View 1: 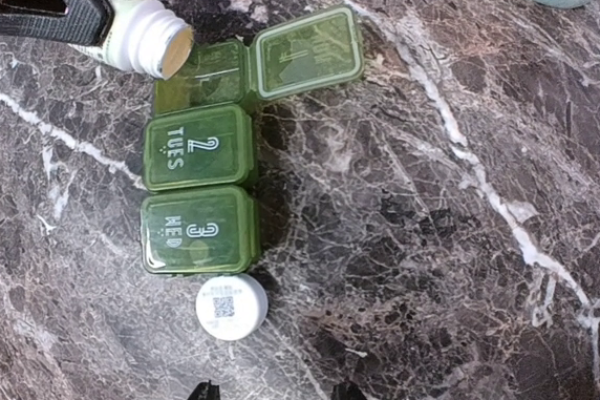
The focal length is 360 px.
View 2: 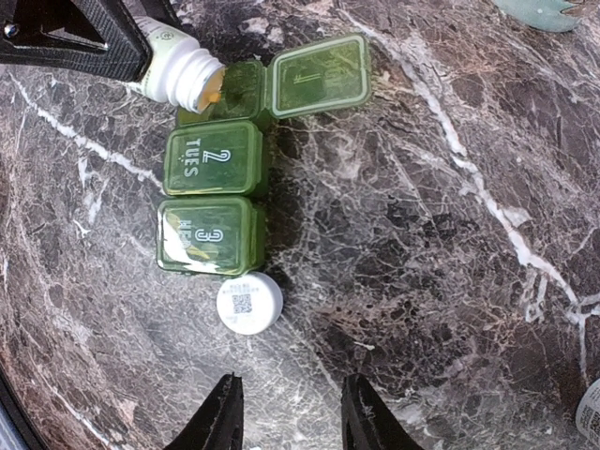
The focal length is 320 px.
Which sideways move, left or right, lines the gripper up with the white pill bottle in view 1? Left.
